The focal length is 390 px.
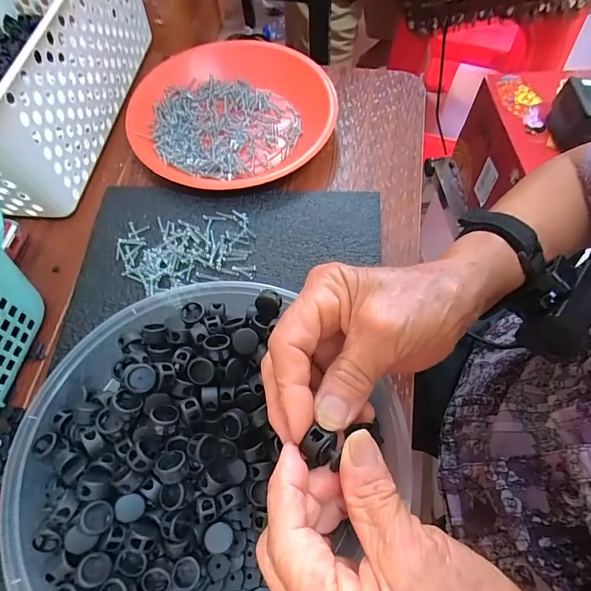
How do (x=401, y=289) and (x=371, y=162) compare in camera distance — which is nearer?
(x=401, y=289)

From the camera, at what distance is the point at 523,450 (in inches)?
10.91

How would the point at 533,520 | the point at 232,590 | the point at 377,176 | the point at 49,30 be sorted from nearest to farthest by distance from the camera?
the point at 232,590
the point at 533,520
the point at 49,30
the point at 377,176

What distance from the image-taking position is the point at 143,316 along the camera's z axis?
0.282m

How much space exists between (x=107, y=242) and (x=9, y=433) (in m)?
0.164

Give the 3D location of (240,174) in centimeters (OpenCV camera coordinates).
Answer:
(-4.9, -11.0, 38.1)

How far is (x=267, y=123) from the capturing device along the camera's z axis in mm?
410

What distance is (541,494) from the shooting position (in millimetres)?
260

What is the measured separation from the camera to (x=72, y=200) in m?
0.367

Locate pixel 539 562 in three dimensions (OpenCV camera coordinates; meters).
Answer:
(0.173, 0.189, 0.242)

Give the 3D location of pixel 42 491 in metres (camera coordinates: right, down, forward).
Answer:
(-0.156, 0.123, 0.238)

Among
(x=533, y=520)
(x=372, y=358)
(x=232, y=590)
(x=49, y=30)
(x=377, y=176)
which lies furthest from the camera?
(x=377, y=176)

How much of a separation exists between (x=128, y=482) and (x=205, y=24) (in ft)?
4.613

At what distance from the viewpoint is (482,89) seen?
0.547 meters

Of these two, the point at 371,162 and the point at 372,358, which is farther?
the point at 371,162

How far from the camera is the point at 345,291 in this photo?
7.57 inches

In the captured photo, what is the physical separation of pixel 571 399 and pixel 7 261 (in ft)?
1.323

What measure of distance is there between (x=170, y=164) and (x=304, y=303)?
0.251 metres

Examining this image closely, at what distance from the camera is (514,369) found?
33.6 centimetres

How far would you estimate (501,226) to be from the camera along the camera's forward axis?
24.4 cm

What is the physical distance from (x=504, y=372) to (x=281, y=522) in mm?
283

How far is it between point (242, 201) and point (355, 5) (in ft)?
1.886

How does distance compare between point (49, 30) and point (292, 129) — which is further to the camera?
point (292, 129)
